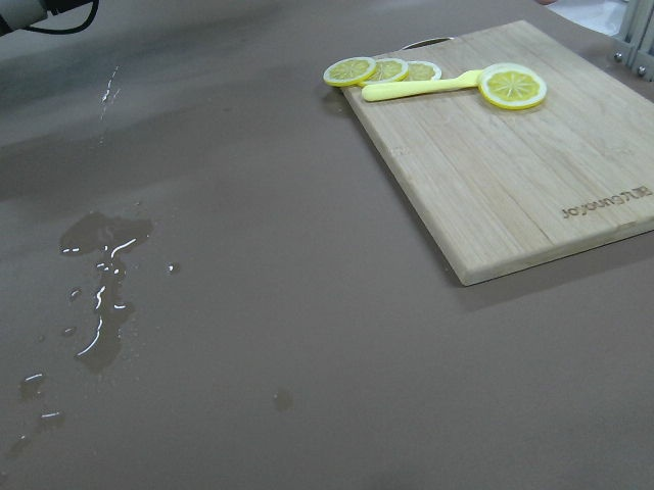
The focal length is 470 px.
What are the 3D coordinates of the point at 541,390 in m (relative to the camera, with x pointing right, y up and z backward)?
(0.120, -0.083, -0.267)

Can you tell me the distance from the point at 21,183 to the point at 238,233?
25.8 centimetres

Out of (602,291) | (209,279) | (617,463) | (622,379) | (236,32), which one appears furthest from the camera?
(236,32)

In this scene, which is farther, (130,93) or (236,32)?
(236,32)

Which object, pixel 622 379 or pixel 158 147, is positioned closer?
pixel 622 379

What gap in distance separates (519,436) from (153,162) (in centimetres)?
40.0

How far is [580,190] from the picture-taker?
13.78 inches

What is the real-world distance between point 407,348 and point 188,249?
193 millimetres

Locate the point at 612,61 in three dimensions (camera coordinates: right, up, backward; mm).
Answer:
(296, 190, -490)

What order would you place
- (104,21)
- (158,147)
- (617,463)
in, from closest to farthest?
1. (617,463)
2. (158,147)
3. (104,21)

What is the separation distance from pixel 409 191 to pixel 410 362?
0.488 ft

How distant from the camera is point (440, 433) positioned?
25.8cm

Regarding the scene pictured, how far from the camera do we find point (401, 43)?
1.956ft

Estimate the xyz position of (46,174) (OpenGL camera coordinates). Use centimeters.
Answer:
(-28.9, 7.1, -48.4)

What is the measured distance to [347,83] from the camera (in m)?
0.493

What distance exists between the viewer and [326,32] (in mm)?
649

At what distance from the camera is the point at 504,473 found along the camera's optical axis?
0.787 feet

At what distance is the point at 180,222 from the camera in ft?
1.333

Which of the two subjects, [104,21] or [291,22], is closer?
[291,22]

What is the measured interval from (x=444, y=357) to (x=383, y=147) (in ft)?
0.676

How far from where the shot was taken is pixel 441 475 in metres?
0.243

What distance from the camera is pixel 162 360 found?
1.020 feet

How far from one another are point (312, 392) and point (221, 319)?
8.7 centimetres
